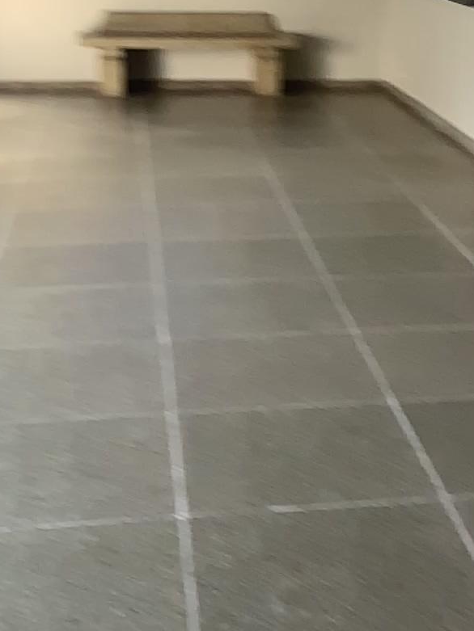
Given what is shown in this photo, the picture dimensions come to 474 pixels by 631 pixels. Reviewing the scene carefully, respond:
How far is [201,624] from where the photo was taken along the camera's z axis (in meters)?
2.85

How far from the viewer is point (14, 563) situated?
3.11 metres

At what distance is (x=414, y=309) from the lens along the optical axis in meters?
4.89

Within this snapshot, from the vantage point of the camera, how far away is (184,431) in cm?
383

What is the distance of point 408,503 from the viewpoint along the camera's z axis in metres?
3.38

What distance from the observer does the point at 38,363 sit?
4.36 metres

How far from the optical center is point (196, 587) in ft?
9.83
